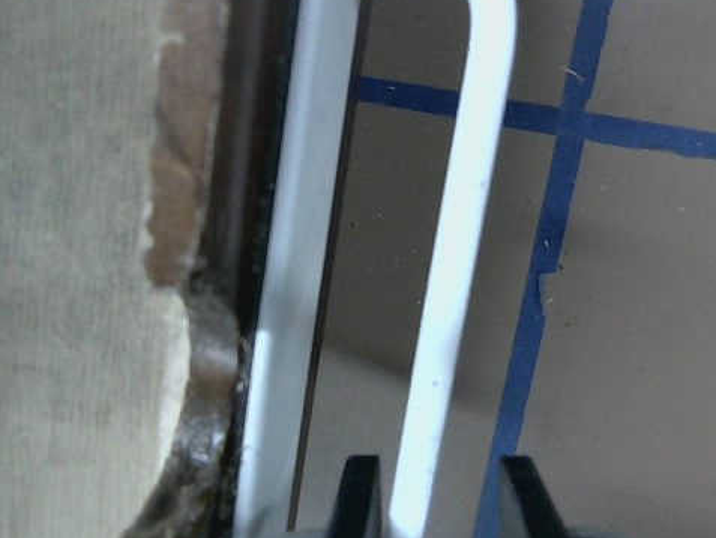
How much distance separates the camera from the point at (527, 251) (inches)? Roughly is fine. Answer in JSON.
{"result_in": 10}

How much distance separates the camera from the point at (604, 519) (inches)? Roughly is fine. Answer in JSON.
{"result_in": 10}

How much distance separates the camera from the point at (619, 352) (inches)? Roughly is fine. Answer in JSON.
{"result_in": 10}

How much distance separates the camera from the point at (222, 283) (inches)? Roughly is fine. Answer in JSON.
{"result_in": 6}

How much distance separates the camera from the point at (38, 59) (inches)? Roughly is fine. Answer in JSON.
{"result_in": 8}

